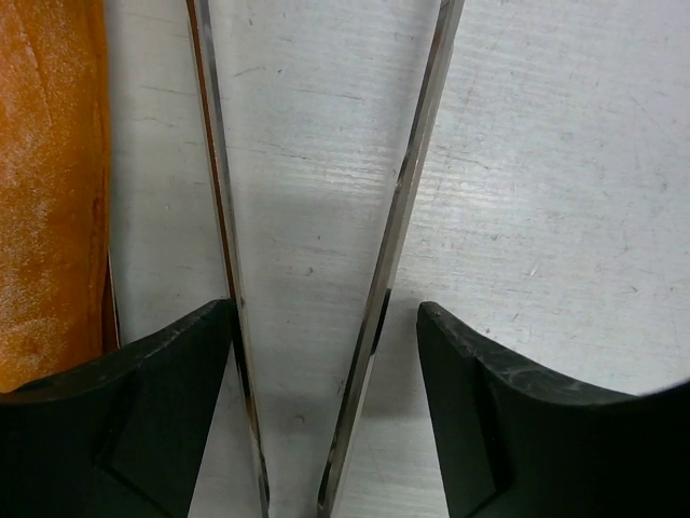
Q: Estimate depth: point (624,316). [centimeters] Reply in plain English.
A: In this image, the depth of point (624,316) is roughly 15.8 centimeters.
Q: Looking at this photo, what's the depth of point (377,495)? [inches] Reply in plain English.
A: The distance from the camera to point (377,495) is 6.4 inches.
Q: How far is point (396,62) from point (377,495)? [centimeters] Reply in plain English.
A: From point (396,62) to point (377,495) it is 16.0 centimeters.
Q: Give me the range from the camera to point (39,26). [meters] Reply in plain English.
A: The camera is separated from point (39,26) by 0.103 meters.
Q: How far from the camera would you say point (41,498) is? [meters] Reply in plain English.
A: Along the camera's viewing axis, point (41,498) is 0.062 meters out.
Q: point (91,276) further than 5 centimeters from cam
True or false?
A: True.
